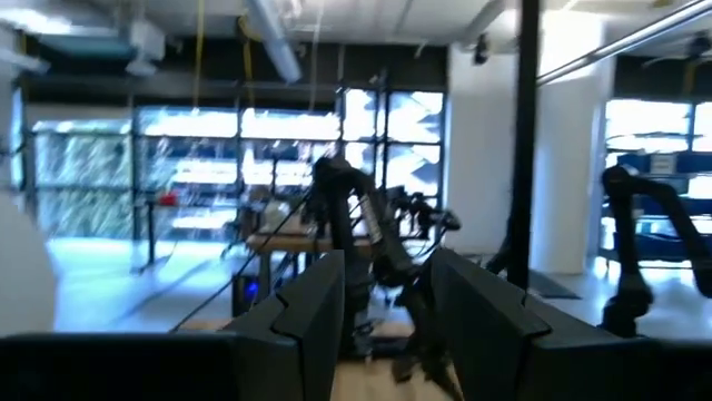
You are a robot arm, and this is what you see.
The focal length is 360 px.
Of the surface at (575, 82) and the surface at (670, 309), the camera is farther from the surface at (575, 82).
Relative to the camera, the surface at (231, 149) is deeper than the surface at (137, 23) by 0.84 metres.
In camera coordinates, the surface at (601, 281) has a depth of 4.35 metres.
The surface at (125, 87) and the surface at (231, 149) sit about 1.50 metres from each other.
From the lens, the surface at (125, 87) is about 4.46 metres away.
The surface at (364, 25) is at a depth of 4.18 metres.
